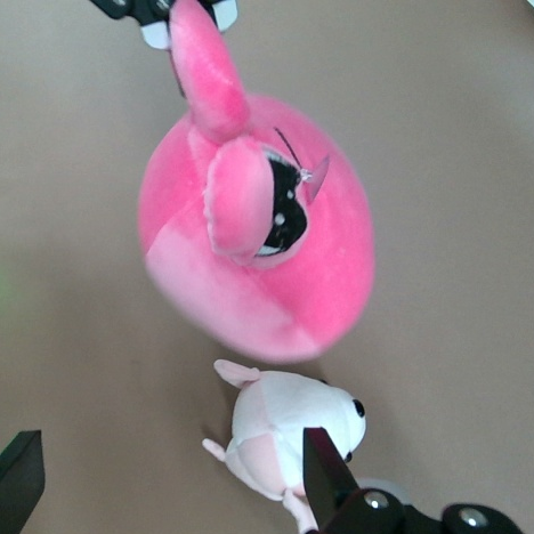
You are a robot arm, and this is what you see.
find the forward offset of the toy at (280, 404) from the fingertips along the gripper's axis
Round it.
About 8 in along the axis.

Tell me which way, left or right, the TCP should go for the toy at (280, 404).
The answer is right.

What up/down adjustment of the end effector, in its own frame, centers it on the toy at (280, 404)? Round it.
The gripper should go 3 in down.

